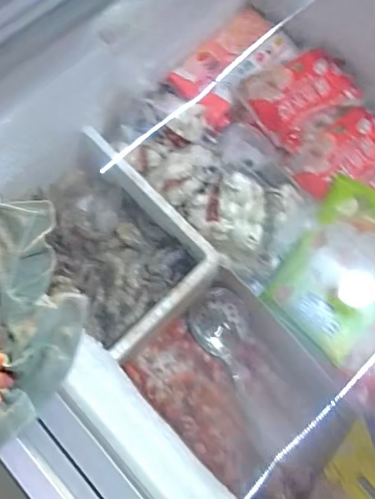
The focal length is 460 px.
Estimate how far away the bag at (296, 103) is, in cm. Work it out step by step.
Opposite edges: (258, 126), (338, 63)
True size ≈ 20.8 cm
Size in pixels = √((338 - 258)² + (126 - 63)²) = 102 px
Depth = focal length × true size / size in pixels = 460 × 20.8 / 102 = 93.8 cm
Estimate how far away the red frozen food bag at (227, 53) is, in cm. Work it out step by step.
Opposite edges: (265, 19), (186, 100)
True size ≈ 24.8 cm
Size in pixels = √((265 - 186)² + (100 - 19)²) = 113 px
Depth = focal length × true size / size in pixels = 460 × 24.8 / 113 = 101.0 cm
